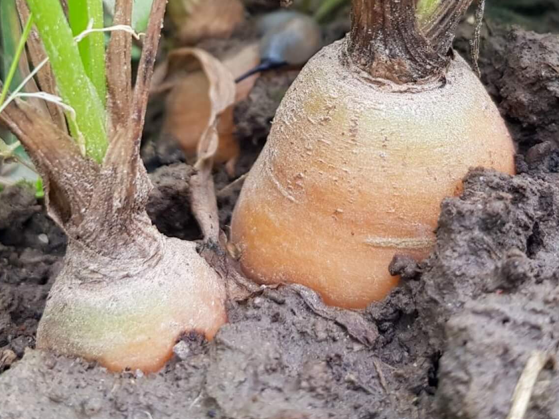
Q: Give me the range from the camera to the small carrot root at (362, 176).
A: 23.4 centimeters
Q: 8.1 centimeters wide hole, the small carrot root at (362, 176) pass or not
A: yes
